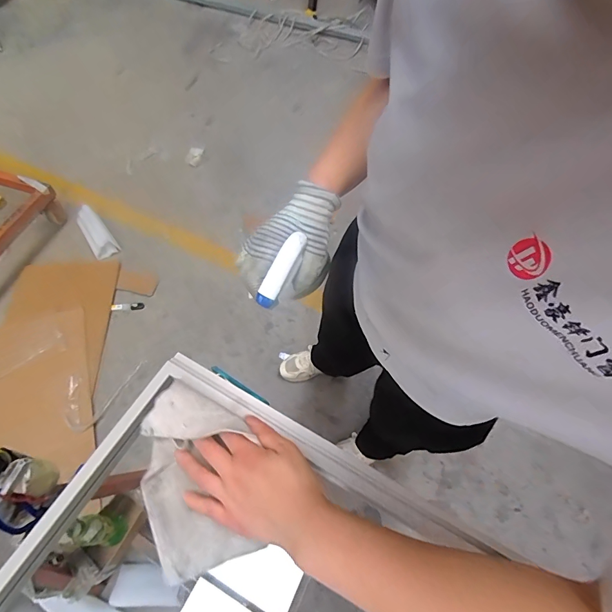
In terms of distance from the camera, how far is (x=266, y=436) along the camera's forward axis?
354 millimetres

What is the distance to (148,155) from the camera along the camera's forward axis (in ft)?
5.973

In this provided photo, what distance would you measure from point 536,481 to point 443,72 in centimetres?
134.2

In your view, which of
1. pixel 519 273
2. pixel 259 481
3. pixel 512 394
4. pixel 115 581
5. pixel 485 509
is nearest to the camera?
pixel 519 273

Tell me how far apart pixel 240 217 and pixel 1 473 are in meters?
1.347

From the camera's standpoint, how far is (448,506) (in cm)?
114.6

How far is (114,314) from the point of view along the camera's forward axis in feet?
4.719

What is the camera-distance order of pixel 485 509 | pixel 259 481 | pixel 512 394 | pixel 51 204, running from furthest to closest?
pixel 51 204, pixel 485 509, pixel 259 481, pixel 512 394

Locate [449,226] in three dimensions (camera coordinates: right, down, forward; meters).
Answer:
(0.093, -0.052, 0.248)

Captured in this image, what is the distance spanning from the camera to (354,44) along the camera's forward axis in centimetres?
233.2

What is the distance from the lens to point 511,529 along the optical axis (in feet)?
3.752

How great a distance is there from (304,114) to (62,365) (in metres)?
1.695

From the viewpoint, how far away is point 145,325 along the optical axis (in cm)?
143.1

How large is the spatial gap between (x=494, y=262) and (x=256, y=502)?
0.267 meters

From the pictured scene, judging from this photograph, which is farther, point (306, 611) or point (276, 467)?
point (306, 611)

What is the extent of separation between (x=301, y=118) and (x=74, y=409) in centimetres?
175.6

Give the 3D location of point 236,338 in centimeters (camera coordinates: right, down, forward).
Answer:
(-26.5, 12.5, 141.4)

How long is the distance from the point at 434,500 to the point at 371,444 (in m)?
0.248

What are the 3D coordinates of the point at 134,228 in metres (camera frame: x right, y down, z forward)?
(-0.749, -0.336, 1.605)

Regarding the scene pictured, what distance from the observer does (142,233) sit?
160.3cm

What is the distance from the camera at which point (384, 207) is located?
1.082 feet

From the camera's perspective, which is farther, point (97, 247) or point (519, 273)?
point (97, 247)
